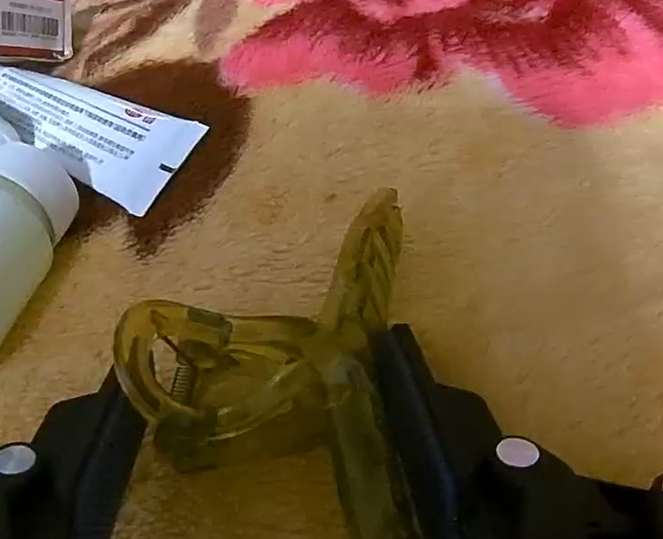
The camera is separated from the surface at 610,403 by 10.1 cm.
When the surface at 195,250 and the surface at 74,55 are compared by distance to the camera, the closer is the surface at 195,250.
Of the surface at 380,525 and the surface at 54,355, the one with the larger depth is the surface at 54,355.
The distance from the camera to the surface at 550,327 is 11.8 cm.
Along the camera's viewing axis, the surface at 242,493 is 10.7 cm out.
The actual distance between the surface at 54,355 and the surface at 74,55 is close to 14.6 cm.
